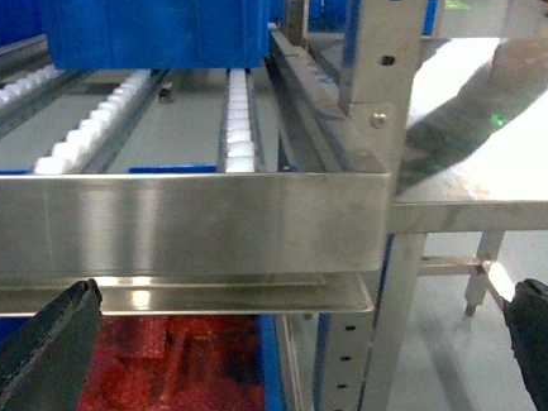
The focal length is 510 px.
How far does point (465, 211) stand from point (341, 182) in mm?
272

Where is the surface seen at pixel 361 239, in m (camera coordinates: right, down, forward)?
(0.053, 0.021, 0.317)

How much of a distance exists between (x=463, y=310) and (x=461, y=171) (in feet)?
3.275

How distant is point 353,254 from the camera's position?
32.1cm

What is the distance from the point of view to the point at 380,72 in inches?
15.50

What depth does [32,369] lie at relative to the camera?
0.074 metres

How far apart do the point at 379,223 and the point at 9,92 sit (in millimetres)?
508

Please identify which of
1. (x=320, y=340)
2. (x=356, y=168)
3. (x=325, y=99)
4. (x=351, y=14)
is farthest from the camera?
(x=320, y=340)

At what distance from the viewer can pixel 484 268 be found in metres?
1.360

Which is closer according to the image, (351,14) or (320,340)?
(351,14)

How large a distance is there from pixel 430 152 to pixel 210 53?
34.0 cm

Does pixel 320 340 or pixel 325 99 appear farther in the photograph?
pixel 320 340

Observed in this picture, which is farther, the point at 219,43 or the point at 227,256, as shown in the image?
the point at 219,43

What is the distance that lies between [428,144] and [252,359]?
0.471m

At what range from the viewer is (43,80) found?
0.697 m

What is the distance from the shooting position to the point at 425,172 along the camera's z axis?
0.568 metres

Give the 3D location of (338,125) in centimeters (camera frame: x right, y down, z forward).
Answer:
(4.8, -6.0, 38.1)

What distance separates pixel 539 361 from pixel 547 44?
1085 mm

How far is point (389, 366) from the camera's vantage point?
2.197ft

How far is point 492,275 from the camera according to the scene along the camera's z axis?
1330 millimetres

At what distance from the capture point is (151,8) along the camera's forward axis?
69.7cm

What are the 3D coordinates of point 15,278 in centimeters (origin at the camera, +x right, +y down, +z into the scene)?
(-16.2, 4.6, 31.4)

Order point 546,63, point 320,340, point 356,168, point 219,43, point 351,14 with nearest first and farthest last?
point 356,168 < point 351,14 < point 320,340 < point 219,43 < point 546,63
